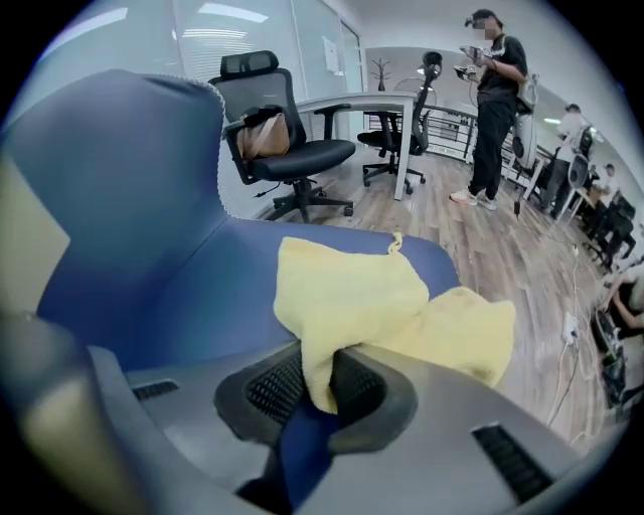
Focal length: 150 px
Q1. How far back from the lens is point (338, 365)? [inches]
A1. Estimated at 3.5 in.

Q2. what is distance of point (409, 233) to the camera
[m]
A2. Maybe 0.805 m.

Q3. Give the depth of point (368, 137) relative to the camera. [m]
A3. Approximately 1.060 m.

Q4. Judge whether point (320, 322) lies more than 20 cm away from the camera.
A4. no

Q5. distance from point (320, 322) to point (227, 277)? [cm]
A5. It's about 14.4 cm.

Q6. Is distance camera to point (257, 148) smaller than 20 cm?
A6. no

